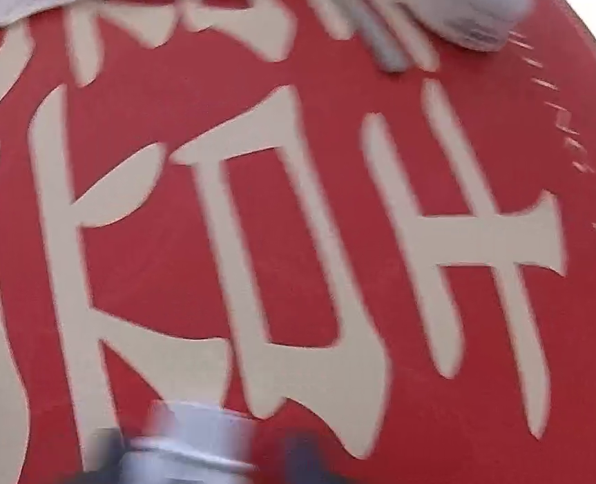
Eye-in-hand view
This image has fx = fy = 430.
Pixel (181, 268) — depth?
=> ~13.8 cm
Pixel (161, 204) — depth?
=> ~14.3 cm
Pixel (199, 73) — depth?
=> ~16.5 cm
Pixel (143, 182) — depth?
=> ~14.5 cm
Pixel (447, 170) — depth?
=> ~17.7 cm
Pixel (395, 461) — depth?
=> ~13.4 cm
